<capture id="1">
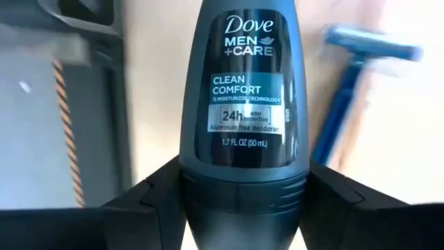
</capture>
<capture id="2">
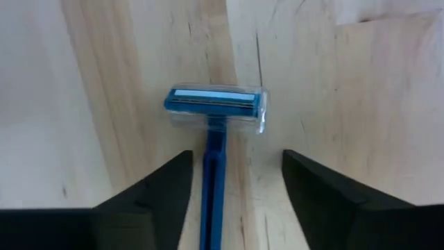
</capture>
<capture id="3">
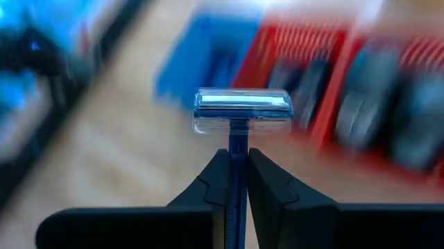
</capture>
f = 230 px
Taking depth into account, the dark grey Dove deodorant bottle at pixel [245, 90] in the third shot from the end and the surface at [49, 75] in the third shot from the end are 0.137 metres apart.
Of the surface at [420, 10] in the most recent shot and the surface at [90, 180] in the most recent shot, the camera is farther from the surface at [90, 180] in the most recent shot.
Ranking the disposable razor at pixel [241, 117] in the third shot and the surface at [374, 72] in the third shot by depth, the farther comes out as the surface at [374, 72] in the third shot.
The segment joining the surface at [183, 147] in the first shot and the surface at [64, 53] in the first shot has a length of 0.110 metres.
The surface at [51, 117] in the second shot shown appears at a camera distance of 0.108 metres.
